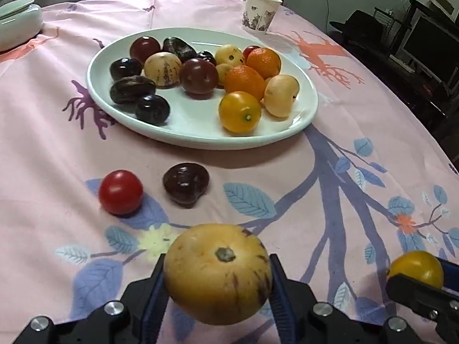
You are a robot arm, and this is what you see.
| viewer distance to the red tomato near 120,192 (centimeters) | 16.0 |
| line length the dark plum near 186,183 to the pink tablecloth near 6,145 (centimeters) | 19.1 |
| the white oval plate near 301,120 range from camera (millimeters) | 230 |
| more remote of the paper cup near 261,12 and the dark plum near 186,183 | paper cup |
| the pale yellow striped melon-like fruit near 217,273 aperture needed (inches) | 1.7 |
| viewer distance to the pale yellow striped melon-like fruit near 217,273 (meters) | 0.090 |
